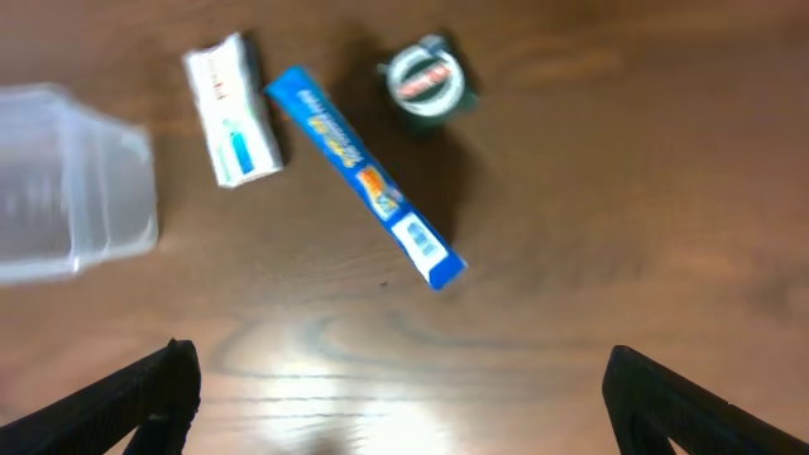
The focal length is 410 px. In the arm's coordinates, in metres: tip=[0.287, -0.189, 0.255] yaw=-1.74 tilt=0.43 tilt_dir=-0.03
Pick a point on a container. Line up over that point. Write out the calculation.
Container: at (77, 171)
Spot straight below the gripper: (419, 280)
Offset right in the picture ≈ -0.242 m
Offset up in the picture ≈ 0.072 m
Picture right, in the arm's axes = (cos(yaw), sin(yaw)) = (cos(-1.74), sin(-1.74)) = (-0.168, -0.986)
Picture up, in the arm's axes = (-sin(yaw), cos(yaw)) = (0.986, -0.168)
Move = offset right × picture right + offset up × picture up = -0.242 × (-0.168, -0.986) + 0.072 × (0.986, -0.168) = (0.112, 0.227) m
Goal = tip + move = (0.287, -0.189) + (0.112, 0.227) = (0.399, 0.038) m
Distance to move = √(0.112² + 0.227²) = 0.253 m
Lined up before the move (within 0.02 m)? 0.253 ≥ 0.02, so no
